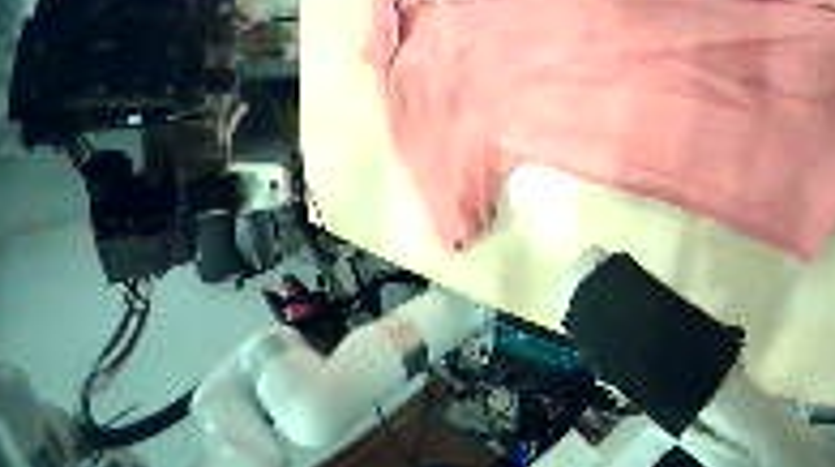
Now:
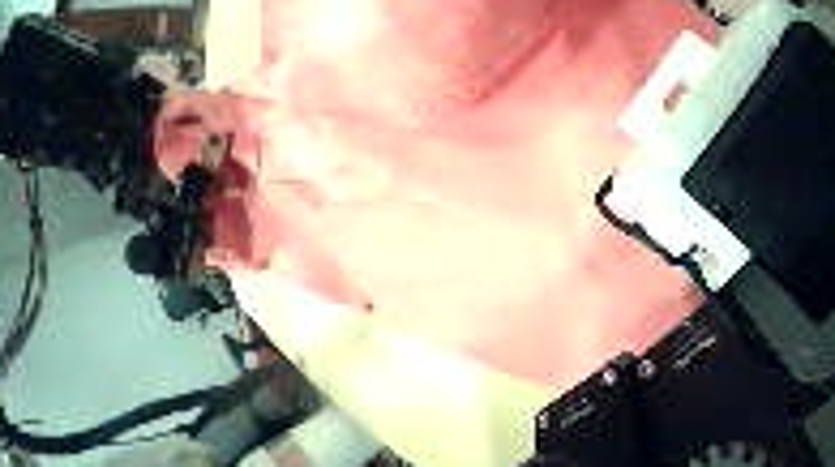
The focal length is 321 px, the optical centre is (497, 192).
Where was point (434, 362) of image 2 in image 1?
[581, 169]
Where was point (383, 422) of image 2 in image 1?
[502, 270]
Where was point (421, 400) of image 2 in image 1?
[559, 218]
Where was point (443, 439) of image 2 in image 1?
[572, 255]
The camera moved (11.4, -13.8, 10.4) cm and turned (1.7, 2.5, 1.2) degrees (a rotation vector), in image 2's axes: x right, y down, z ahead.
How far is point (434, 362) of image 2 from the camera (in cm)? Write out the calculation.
Same point in image 1: (581, 169)
Lens distortion: too large to triangulate
Depth ~ 21.4 cm
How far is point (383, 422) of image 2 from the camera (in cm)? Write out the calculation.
Same point in image 1: (502, 270)
Lens distortion: too large to triangulate
Depth ~ 28.8 cm
